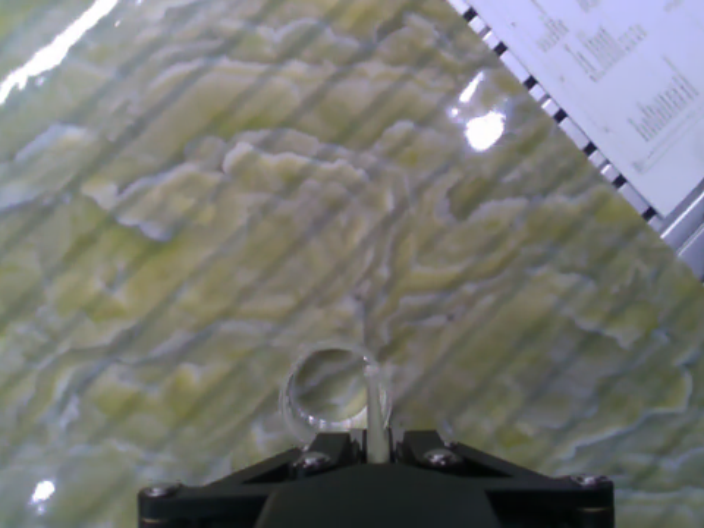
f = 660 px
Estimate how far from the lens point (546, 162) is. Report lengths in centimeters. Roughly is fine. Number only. 57
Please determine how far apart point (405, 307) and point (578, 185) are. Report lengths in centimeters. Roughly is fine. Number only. 19
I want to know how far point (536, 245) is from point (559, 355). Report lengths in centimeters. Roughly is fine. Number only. 10
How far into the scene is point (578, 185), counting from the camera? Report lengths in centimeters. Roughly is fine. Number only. 57
